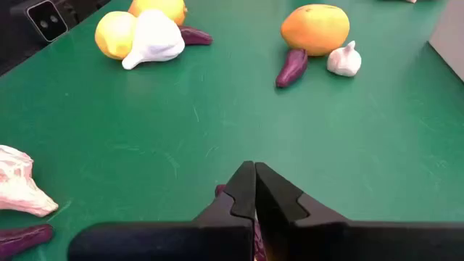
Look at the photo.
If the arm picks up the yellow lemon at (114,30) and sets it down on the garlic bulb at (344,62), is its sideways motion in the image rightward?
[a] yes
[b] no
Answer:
a
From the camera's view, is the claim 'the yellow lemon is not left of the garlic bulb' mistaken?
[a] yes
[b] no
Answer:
a
